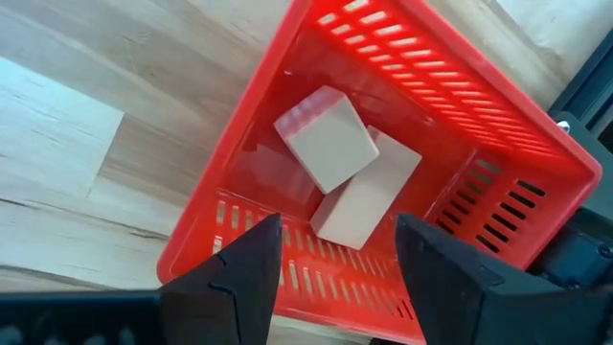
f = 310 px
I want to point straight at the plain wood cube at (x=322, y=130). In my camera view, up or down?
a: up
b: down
a: up
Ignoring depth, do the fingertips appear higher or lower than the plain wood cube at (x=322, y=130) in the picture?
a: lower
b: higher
a: lower
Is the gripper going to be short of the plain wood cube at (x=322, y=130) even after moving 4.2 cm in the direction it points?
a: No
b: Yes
a: No
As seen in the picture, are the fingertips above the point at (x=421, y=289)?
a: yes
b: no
a: yes
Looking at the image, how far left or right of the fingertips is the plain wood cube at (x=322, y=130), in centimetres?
0.7 cm to the left
